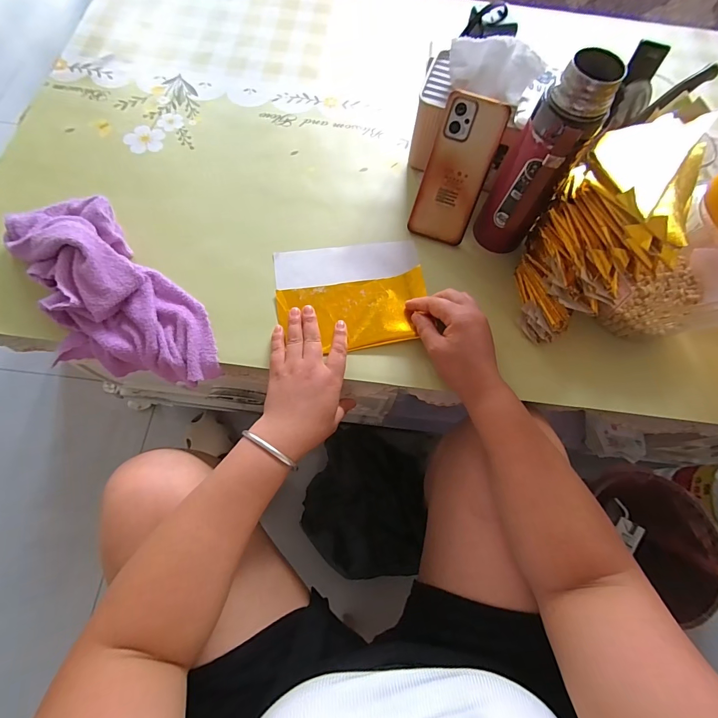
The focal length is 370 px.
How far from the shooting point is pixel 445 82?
1.538 feet

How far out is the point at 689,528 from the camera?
62.2 cm

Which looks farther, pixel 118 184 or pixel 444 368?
pixel 118 184

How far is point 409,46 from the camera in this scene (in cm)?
62.4

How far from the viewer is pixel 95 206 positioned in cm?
43.7

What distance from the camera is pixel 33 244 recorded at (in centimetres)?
41.4

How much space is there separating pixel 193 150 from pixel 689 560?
40.36 inches

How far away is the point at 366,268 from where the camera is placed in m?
0.49

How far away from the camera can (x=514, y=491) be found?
36.5 cm

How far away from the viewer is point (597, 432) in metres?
0.72

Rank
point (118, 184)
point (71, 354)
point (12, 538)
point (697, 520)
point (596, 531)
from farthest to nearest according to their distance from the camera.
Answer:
1. point (12, 538)
2. point (697, 520)
3. point (118, 184)
4. point (71, 354)
5. point (596, 531)

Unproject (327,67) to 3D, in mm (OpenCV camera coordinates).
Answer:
(-52, -487, 617)

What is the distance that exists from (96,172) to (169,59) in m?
0.26

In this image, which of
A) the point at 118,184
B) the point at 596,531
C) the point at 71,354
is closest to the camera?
the point at 596,531

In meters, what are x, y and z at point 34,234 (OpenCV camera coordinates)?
(-0.365, -0.140, 0.415)

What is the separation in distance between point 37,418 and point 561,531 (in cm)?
118.1

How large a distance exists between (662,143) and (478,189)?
181 millimetres

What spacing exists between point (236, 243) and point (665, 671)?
0.56 metres

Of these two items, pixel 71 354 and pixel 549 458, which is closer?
pixel 549 458

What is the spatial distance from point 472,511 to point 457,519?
0.080 ft

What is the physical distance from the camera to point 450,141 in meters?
0.45

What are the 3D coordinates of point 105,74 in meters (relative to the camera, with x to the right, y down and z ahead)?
(-0.402, -0.451, 0.585)

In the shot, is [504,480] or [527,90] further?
[527,90]
